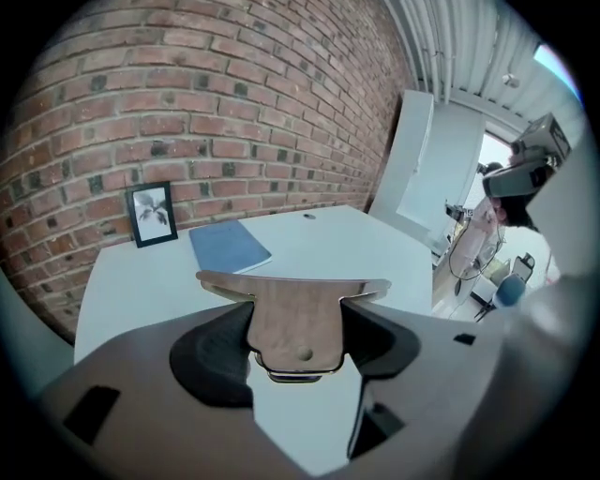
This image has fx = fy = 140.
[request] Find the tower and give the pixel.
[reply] no tower visible
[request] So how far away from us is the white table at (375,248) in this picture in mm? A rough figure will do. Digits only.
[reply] 478
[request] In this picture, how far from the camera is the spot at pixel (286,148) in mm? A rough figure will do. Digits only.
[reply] 459
